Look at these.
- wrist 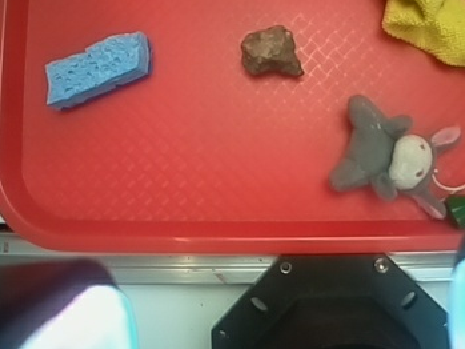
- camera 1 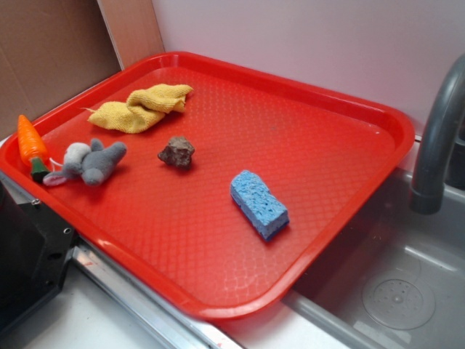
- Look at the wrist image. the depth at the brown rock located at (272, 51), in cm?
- That's 26.6 centimetres.
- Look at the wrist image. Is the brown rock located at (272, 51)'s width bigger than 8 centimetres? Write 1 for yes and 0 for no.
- 0
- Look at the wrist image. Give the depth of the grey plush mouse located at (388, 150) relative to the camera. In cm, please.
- Looks like 26.3 centimetres.
